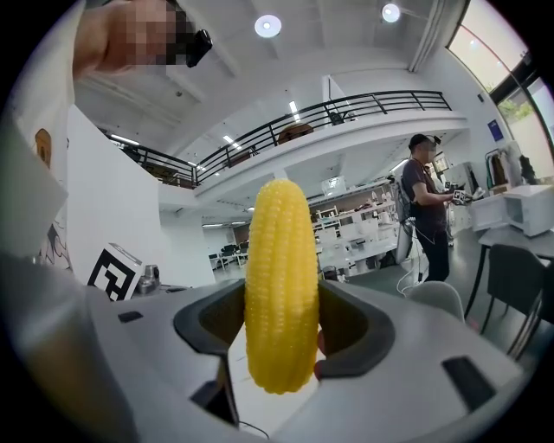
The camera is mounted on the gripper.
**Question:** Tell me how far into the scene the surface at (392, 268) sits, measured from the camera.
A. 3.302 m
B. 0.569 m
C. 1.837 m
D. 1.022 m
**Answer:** C

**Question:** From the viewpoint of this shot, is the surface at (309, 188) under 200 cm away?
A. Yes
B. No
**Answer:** B

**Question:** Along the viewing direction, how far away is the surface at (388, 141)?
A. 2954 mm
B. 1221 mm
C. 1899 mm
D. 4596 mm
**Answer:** C

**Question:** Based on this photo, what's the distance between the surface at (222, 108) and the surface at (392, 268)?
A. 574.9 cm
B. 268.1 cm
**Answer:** A

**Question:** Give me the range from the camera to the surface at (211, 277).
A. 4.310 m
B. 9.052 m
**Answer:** A

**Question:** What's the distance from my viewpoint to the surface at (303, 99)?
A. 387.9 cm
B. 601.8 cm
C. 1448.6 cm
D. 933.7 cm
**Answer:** A

